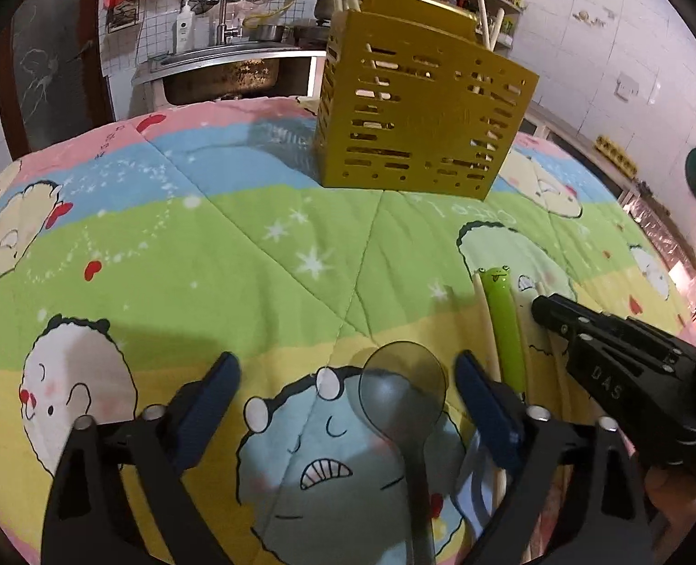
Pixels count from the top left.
1. Not the pixel distance, the real one: how far is the point at (518, 264) from the point at (133, 302), in cm? Round it.
About 24 cm.
2. Is the point at (518, 264) farther from the camera than the point at (328, 388), or is it the other way around?
The point at (518, 264).
3. Depth to the point at (483, 167), please. In cm, please. Round it.
About 21 cm.
4. Need the closer of the point at (279, 513) and the point at (137, 180) to the camera.
The point at (279, 513).
5. What's the z-distance of the point at (133, 302) from the camera, in cm? Round it.
About 12 cm.
6. Could you estimate how far the point at (499, 232) is from the camera, in cm? Round it.
About 20 cm.
7. Work out how far the point at (499, 232) is from the point at (279, 513). In cm, please. Round it.
About 23 cm.
